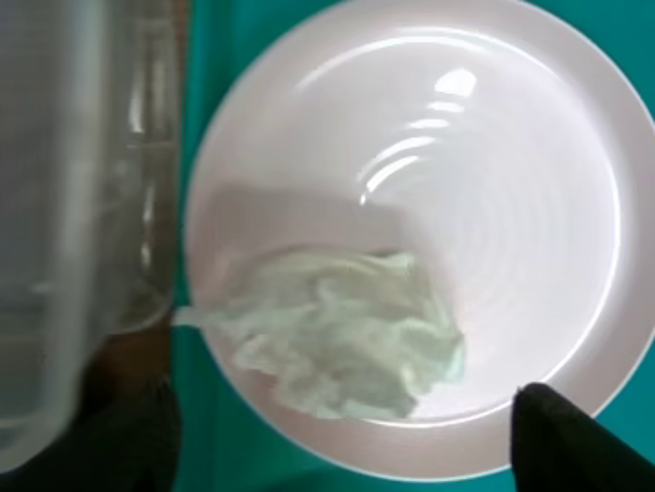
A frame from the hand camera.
[request] How far sideways must you move the gripper to be aligned with the plate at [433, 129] in centimeters?
[reply] 3 to the right
[request] how far forward along the gripper's axis is the plate relative to the finger tips
(in centimeters)
[reply] 16
